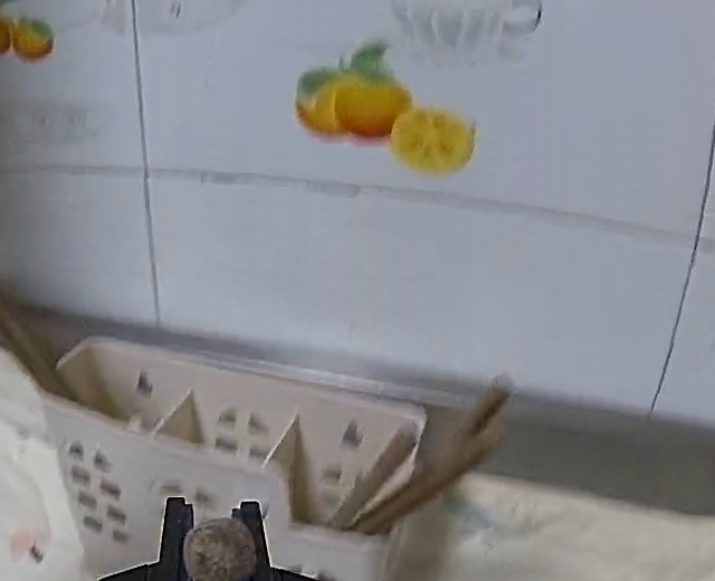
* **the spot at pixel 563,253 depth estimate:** 14.6 in
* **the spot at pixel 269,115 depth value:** 14.9 in
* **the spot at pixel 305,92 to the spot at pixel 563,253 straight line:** 6.6 in
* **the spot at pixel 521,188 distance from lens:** 14.3 in
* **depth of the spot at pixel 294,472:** 14.0 in
